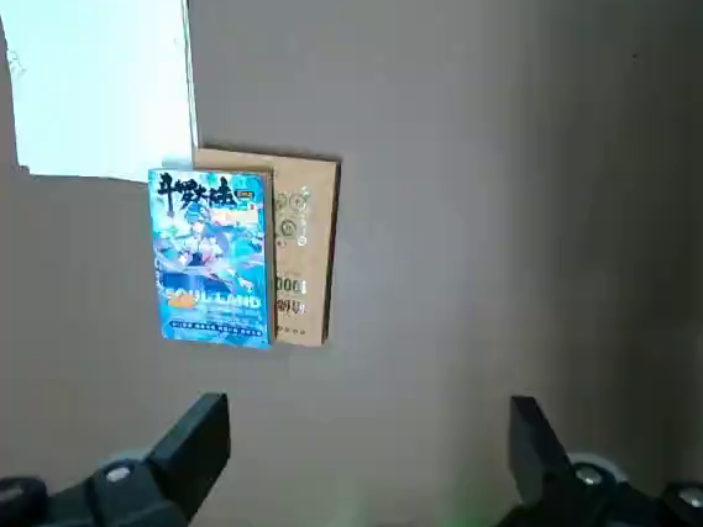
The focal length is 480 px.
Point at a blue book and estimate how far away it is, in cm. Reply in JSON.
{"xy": [211, 259], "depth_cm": 56.5}
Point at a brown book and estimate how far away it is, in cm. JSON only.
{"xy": [303, 247], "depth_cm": 57.6}
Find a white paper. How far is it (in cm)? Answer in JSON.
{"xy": [100, 56], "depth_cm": 55.2}
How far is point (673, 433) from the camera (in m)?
0.612
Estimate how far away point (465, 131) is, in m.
0.543
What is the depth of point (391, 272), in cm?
58.9
